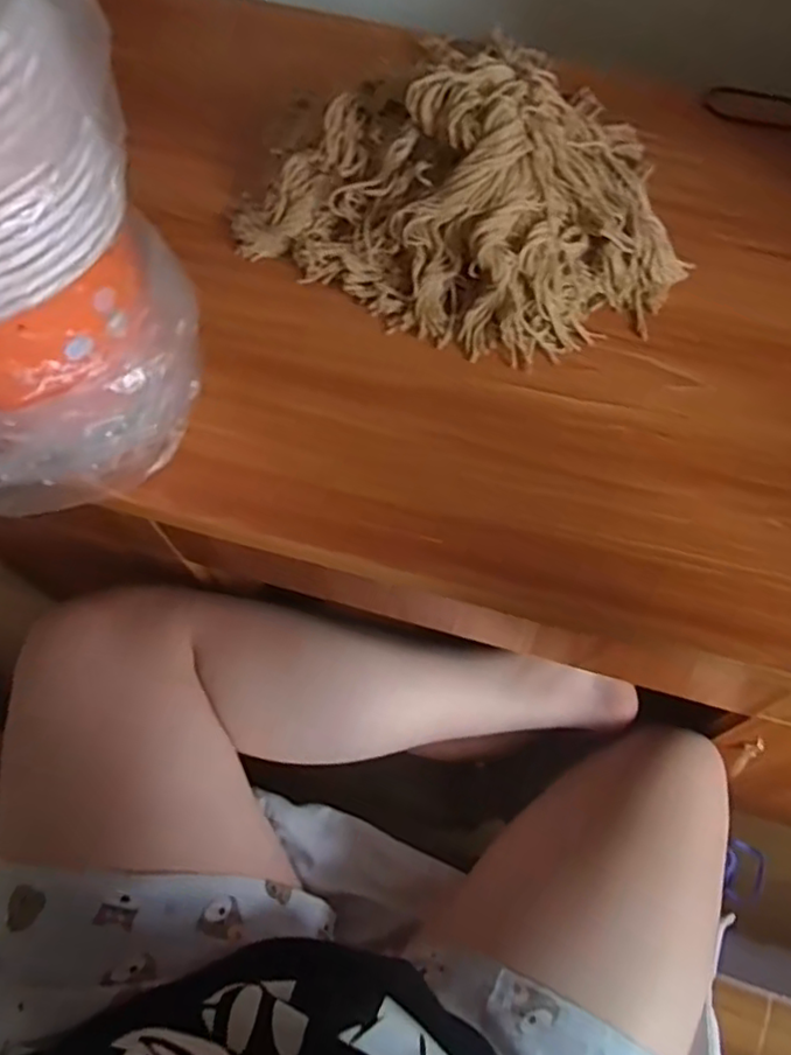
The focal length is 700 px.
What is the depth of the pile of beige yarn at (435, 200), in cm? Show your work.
Edge pixels: (301, 119), (664, 302)
True size ≈ 30.9 cm
Apparent size = √((664 - 301)² + (302 - 119)²) = 407 px
Depth = focal length × true size / apparent size = 700 × 30.9 / 407 = 53.1 cm
